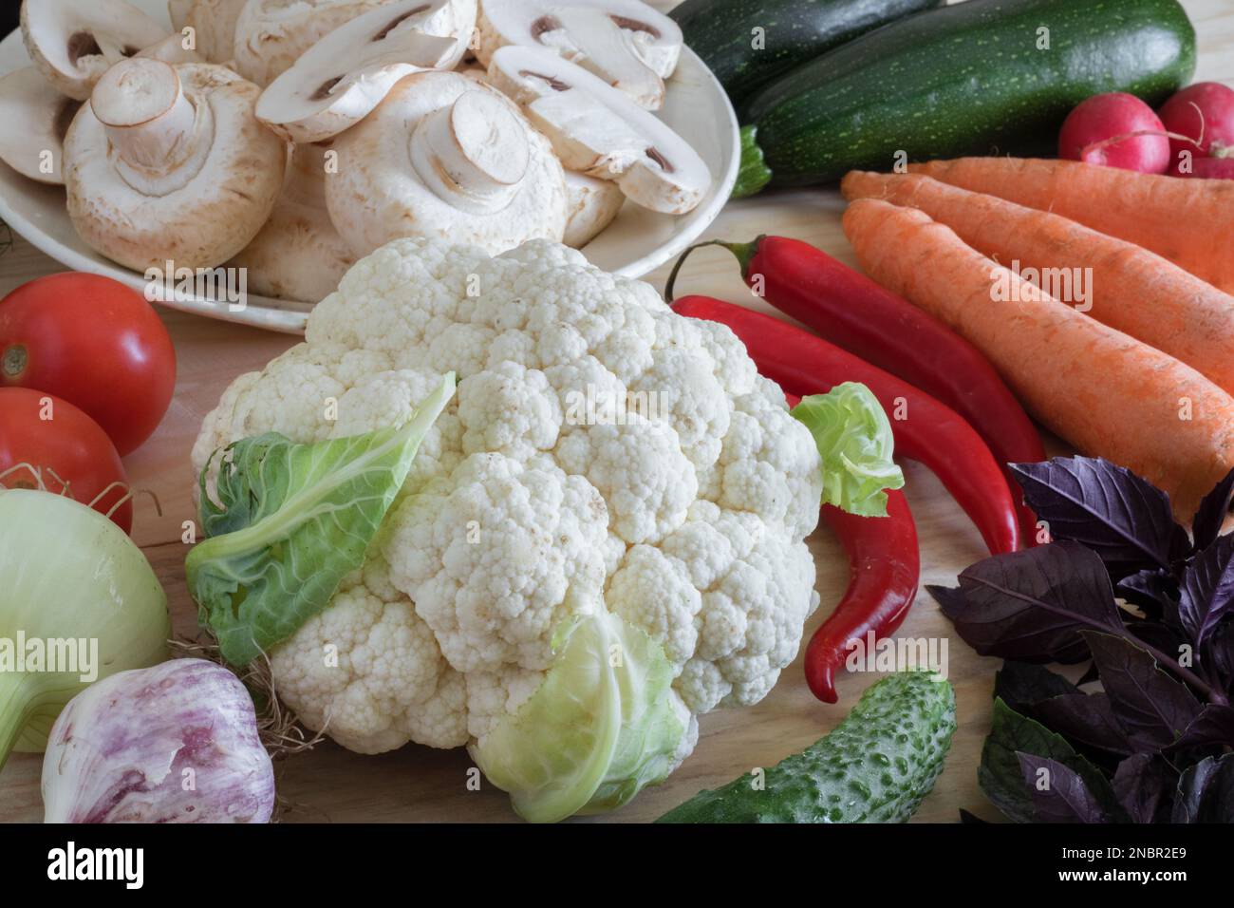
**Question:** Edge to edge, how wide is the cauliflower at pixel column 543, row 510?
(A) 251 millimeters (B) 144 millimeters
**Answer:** (B)

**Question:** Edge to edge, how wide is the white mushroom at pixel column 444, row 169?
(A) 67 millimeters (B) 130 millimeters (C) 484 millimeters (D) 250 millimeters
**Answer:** (A)

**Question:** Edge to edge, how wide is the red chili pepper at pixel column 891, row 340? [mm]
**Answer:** 23 millimeters

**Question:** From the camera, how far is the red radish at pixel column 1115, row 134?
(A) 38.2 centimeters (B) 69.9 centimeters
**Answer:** (B)

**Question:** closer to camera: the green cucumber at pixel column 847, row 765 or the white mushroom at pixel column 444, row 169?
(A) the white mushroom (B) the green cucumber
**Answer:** (B)

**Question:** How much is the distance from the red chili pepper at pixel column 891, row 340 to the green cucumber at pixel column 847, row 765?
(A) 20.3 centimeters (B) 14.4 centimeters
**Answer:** (A)

